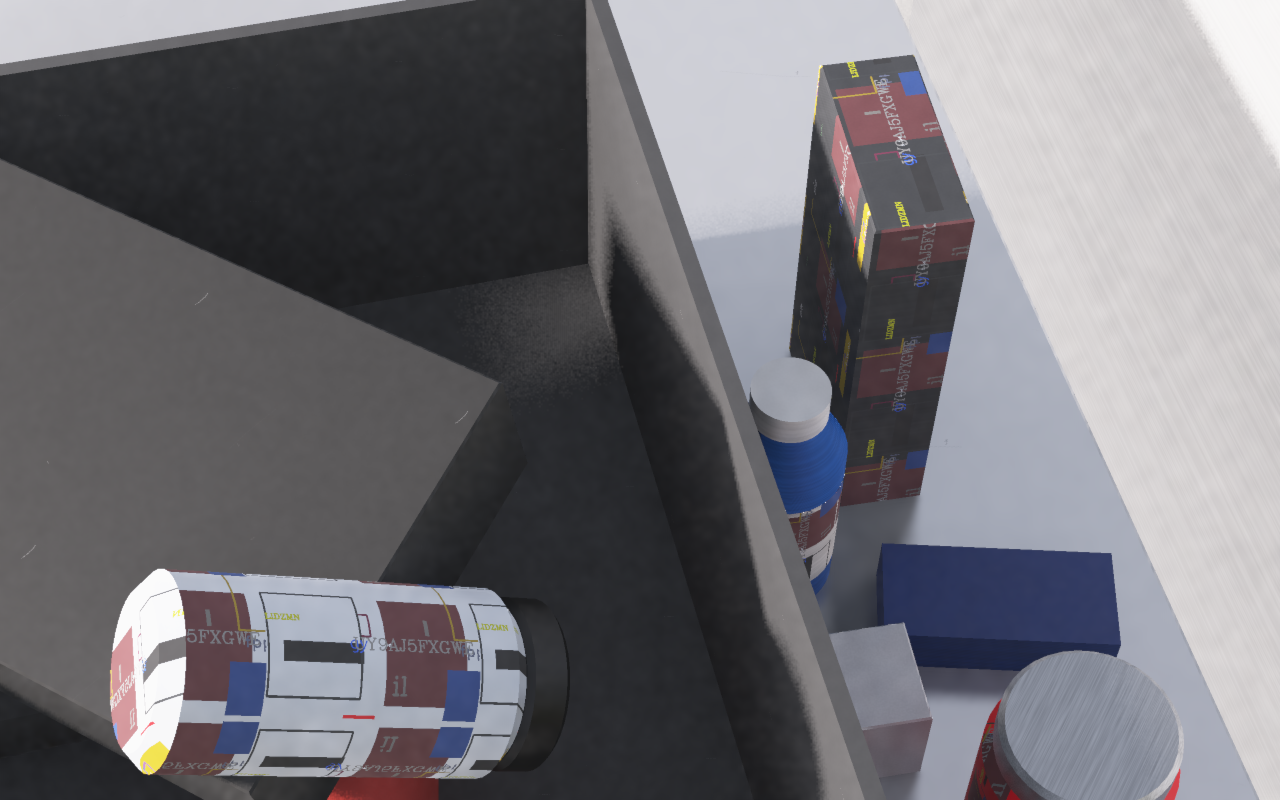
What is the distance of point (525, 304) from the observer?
959 millimetres

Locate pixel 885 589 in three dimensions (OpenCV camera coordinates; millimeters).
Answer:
(96, 74, 846)

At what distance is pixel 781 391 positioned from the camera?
2.591ft

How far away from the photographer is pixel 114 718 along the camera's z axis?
2.130 feet

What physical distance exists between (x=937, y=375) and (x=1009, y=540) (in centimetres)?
9.4

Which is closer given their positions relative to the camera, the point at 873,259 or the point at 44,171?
the point at 873,259

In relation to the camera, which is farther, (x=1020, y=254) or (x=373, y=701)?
(x=1020, y=254)

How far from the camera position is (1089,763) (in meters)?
0.679

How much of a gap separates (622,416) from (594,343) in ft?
0.137

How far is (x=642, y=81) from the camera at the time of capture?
1.049 meters

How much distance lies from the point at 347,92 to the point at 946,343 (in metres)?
0.256

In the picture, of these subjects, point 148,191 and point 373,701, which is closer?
point 373,701

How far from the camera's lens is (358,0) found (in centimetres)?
108.1

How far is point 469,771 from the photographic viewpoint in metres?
0.673

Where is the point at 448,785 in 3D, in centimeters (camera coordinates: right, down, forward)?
(-7.2, 14.6, 81.5)

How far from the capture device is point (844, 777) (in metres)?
0.650

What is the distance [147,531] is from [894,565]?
0.307m

